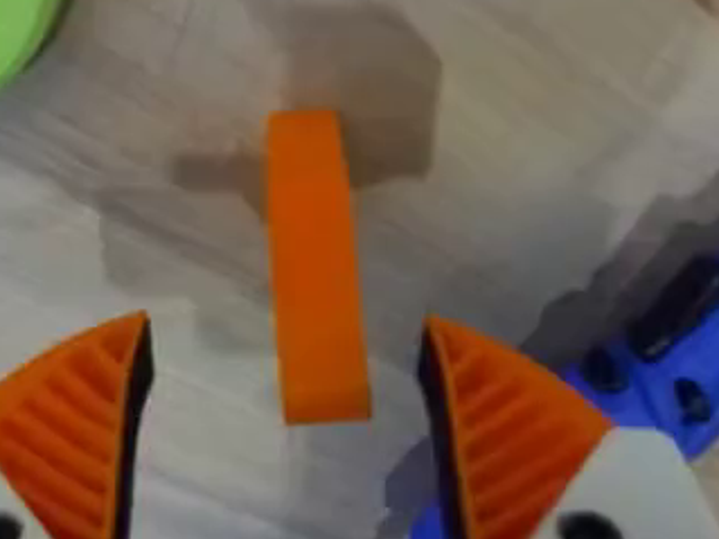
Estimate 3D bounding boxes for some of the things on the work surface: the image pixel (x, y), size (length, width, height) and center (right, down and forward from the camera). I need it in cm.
- orange rectangular block: [314, 260], [4.1, 1.9, 9.3], [-1.2, -0.9, 20.7] cm

